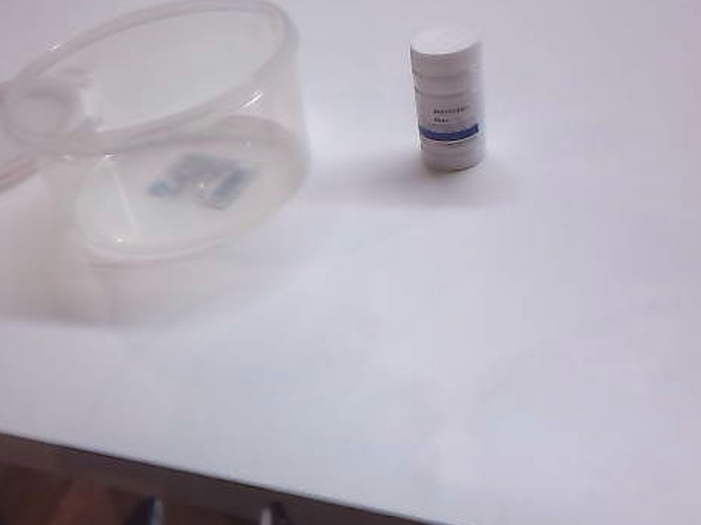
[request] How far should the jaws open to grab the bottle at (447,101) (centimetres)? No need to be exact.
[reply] 3cm
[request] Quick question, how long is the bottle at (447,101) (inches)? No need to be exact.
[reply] 3in
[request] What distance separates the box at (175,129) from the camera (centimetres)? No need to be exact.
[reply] 30cm
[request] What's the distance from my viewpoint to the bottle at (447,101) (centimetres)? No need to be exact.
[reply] 33cm
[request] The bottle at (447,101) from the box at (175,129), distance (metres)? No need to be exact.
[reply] 0.13m
